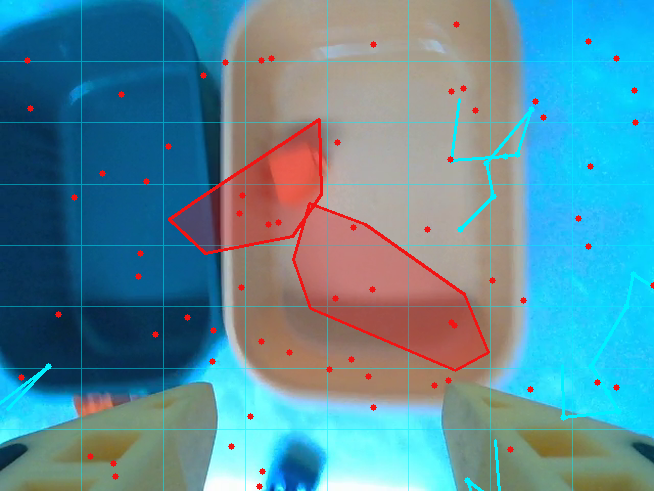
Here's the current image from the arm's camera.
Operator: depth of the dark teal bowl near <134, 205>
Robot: 31.2 cm
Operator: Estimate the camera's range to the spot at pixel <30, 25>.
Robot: 25.8 cm
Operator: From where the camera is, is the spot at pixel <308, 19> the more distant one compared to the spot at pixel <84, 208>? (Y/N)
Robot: N
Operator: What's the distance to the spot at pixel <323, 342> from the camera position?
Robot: 28.3 cm
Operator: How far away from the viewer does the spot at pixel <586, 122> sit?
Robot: 26.1 cm
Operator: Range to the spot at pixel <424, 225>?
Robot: 27.3 cm
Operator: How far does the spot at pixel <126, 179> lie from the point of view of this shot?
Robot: 31.3 cm
